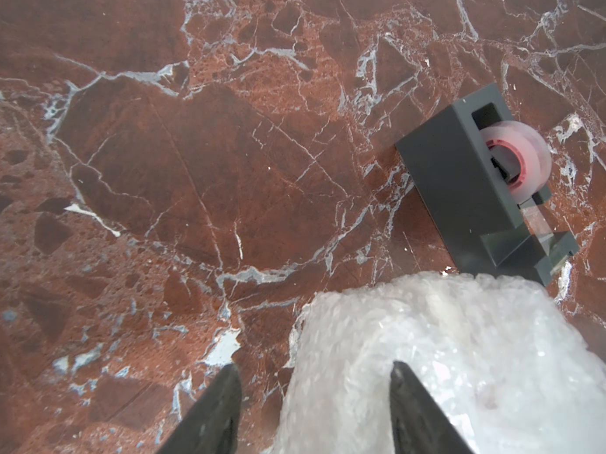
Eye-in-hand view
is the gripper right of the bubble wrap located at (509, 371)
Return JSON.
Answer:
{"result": false}
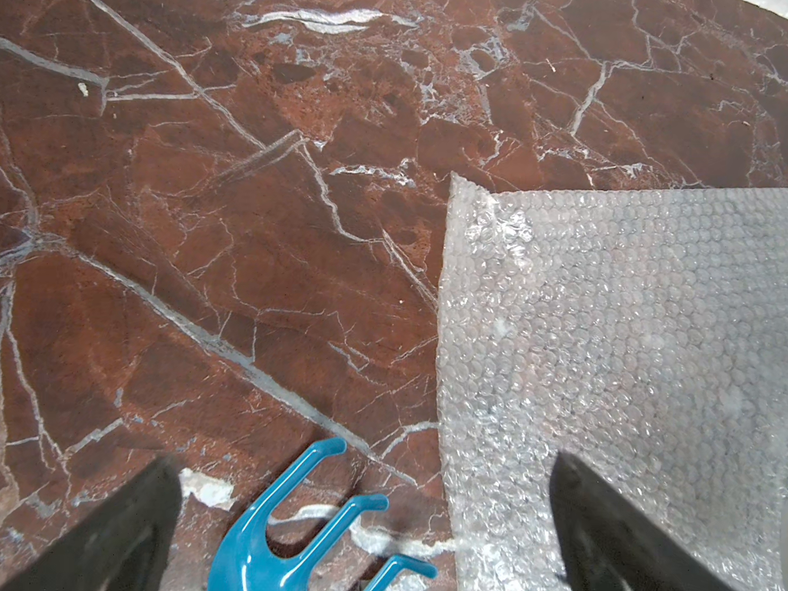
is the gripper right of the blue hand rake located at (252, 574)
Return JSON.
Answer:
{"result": true}
